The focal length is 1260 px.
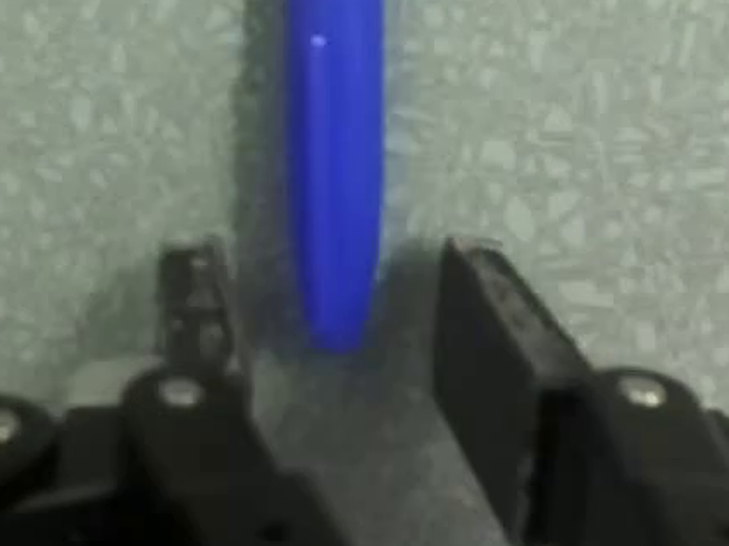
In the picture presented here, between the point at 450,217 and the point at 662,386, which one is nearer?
the point at 662,386

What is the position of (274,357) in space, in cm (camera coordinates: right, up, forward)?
(-1.3, -1.2, 18.7)

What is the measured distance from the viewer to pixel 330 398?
18.9cm

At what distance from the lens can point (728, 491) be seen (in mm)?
112

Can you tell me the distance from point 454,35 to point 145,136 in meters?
0.045

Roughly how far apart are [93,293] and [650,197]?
0.256 ft

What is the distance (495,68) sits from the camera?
0.177 m

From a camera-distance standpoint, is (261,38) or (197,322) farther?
(261,38)

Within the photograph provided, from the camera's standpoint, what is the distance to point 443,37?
175mm

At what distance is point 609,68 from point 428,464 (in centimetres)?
6.2

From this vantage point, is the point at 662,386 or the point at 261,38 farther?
the point at 261,38

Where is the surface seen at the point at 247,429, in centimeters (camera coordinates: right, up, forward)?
(-1.1, -1.5, 12.2)

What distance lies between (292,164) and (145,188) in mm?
23

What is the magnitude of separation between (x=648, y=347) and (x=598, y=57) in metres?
0.041

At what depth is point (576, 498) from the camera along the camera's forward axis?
133mm

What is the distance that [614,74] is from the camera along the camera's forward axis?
177mm

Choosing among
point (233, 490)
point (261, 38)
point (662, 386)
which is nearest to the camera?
point (233, 490)

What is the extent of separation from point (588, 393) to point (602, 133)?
0.056 m

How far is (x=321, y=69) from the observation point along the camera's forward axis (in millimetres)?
165

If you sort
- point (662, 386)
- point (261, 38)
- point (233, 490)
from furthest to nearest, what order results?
1. point (261, 38)
2. point (662, 386)
3. point (233, 490)

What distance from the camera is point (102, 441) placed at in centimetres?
12.6

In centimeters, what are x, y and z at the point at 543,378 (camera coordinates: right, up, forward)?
(1.8, -1.1, 14.1)

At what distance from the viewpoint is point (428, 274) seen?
184 mm
